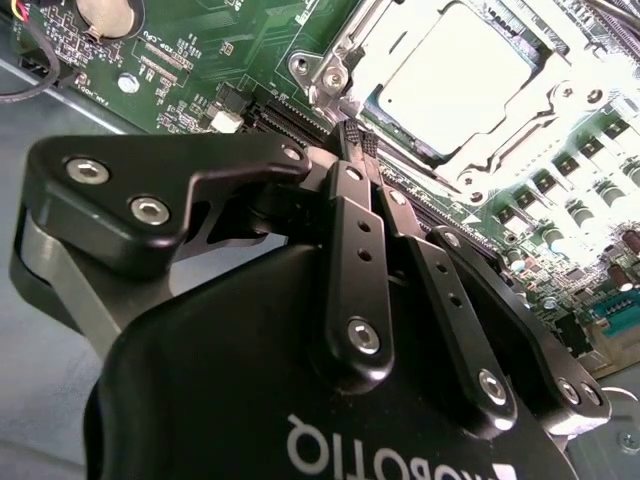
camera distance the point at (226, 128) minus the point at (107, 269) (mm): 72
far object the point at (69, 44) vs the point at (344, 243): point at (69, 44)
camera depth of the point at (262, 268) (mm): 84
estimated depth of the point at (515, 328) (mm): 104
